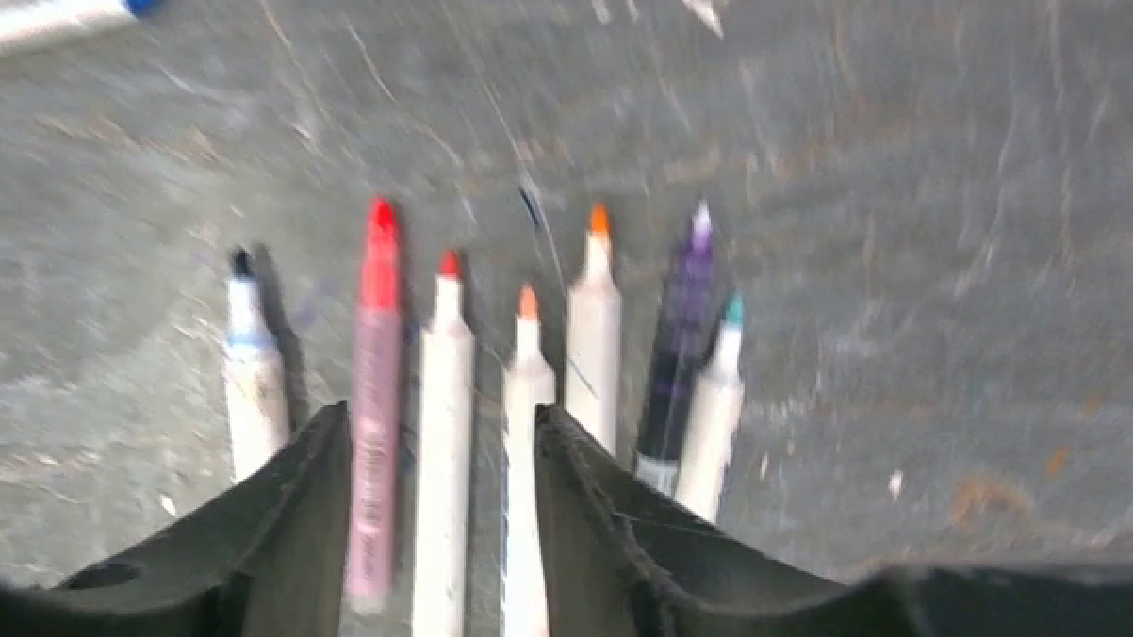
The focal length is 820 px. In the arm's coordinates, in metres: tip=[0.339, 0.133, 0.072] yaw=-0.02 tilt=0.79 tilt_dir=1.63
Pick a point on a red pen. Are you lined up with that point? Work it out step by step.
Red pen: at (376, 392)
Spot straight below the gripper: (462, 373)
Error right in the image ≈ -0.023 m
Error up in the image ≈ -0.006 m
Image right, in the arm's axes = (cos(yaw), sin(yaw)) = (cos(-0.02), sin(-0.02)) = (1.000, -0.020)
Image up, in the arm's axes = (-sin(yaw), cos(yaw)) = (0.020, 1.000)
Move = error right · image right + error up · image up = -0.023 · (1.000, -0.020) + (-0.006) · (0.020, 1.000) = (-0.023, -0.006) m
Target = tip + move = (0.339, 0.133) + (-0.023, -0.006) = (0.316, 0.127) m
Distance to move = √((-0.023)² + (-0.006)²) = 0.024 m
Lined up (within 0.02 m)? 0.024 ≥ 0.02, so no
